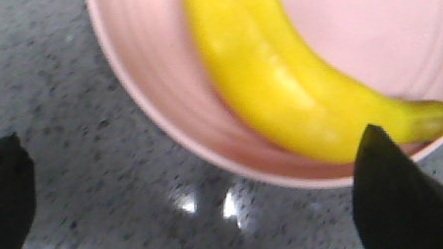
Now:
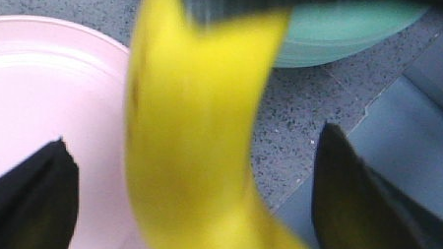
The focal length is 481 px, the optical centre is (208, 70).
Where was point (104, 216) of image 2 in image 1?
[410, 83]
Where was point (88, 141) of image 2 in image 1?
out of view
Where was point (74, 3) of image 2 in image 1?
out of view
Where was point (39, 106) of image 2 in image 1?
out of view
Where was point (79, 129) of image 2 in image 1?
out of view
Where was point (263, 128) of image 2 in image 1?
out of view
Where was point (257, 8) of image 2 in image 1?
out of view
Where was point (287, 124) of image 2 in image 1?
out of view
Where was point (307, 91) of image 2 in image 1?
out of view
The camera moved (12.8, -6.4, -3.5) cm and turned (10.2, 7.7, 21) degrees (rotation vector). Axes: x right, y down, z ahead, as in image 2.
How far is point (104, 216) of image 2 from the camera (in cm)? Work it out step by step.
In image 1: (410, 83)
Lens distortion: small
Corrected for the turn = (410, 83) rotated by (-10.2, -7.7, -21) degrees = (347, 106)
Disparity in x = 347 - 104 = 243 px
Pixels from centre = 347 - 208 = 139 px
Depth = (focal length * move right - pixels from centre * move ahead) / disparity = (481 * 12.8 - 139 * (-3.5)) / 243 = (6156.8 - (-486.5)) / 243 = 6643.3 / 243 = 27.3 cm
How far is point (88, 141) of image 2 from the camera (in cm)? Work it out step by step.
In image 1: out of view, so can't triangulate
Depth ~ 29.2 cm
